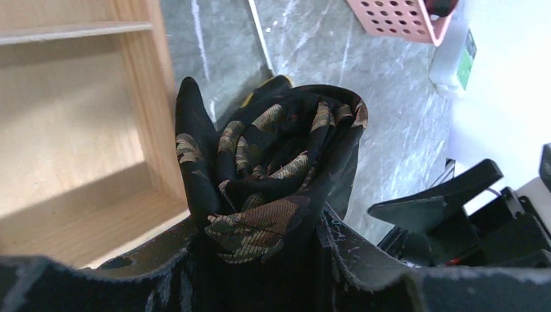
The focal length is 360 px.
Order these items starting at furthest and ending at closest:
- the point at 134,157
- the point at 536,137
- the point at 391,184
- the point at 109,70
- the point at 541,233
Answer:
the point at 536,137 > the point at 391,184 > the point at 541,233 > the point at 134,157 > the point at 109,70

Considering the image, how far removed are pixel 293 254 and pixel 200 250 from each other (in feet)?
0.086

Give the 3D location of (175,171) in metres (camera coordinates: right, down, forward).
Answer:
(-0.059, 0.009, 0.212)

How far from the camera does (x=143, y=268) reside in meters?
0.072

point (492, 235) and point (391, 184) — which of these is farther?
point (391, 184)

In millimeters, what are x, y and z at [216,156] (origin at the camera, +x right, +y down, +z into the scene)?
(-21, 0, 124)

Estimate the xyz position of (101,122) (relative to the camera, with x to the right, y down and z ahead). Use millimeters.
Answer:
(-103, -20, 211)

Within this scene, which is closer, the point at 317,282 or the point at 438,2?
the point at 317,282

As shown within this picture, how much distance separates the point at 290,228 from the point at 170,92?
0.407ft

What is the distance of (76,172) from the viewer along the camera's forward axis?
0.679 feet

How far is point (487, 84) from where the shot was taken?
2.334 feet

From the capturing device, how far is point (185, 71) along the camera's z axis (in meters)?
0.249

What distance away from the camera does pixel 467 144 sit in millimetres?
785

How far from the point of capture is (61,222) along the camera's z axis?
20.7cm

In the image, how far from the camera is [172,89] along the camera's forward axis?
0.190 m

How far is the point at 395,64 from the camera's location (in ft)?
1.604

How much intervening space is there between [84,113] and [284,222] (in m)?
0.161

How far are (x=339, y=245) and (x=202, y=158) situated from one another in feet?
0.175

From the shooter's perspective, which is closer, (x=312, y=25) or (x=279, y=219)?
(x=279, y=219)

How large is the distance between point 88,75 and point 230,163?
0.427ft

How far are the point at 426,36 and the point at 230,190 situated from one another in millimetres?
333

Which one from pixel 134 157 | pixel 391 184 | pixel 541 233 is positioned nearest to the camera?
pixel 134 157

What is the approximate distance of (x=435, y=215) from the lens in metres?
0.340
